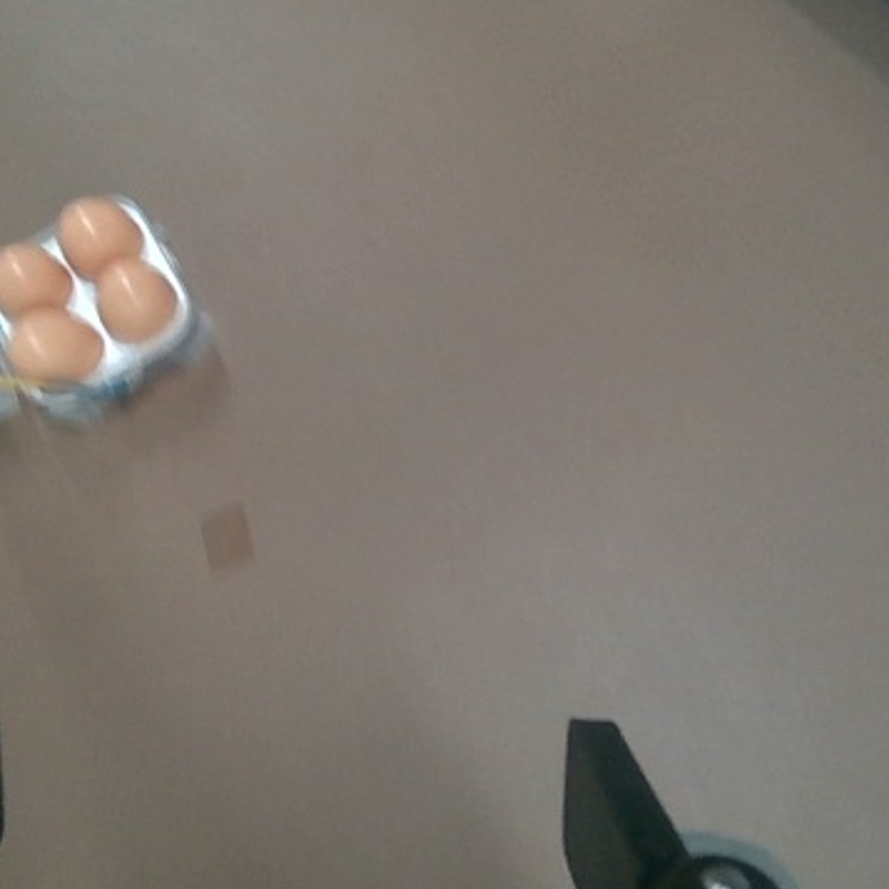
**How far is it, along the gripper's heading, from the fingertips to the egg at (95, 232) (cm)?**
35.1

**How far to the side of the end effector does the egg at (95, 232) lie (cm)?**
12.0 to the left

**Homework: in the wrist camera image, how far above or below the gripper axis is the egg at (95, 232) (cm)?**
10.0 up

